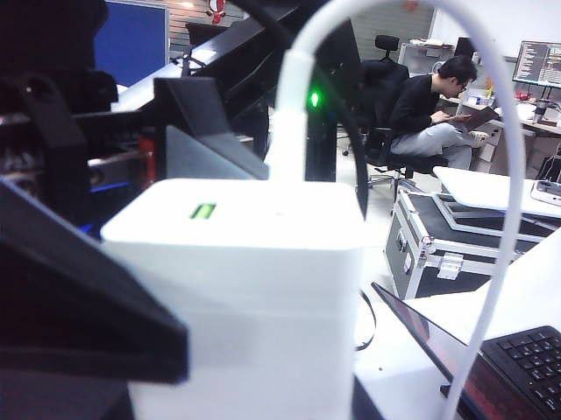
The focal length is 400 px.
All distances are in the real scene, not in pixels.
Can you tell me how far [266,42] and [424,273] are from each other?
1416 millimetres

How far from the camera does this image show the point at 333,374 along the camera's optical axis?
0.073m

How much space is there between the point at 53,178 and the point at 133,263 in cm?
6.6

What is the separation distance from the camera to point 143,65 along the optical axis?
88.85 inches

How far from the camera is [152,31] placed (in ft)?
7.285

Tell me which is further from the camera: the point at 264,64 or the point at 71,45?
the point at 264,64

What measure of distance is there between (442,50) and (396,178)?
1.586m

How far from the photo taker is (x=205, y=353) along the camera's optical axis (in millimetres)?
70

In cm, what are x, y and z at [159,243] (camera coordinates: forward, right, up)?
(6.2, -2.0, -0.5)

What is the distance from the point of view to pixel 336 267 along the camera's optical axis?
63mm

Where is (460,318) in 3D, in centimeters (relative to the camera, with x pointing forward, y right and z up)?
(66.1, 28.5, -17.9)

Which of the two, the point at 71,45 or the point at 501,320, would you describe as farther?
the point at 501,320

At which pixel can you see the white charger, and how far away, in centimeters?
[255,290], 6.5 centimeters

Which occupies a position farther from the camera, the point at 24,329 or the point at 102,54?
the point at 102,54

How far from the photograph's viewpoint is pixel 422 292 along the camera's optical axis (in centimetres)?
159.4

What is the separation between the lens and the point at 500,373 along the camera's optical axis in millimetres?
542

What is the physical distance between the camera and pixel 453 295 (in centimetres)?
72.1

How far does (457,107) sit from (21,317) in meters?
3.565
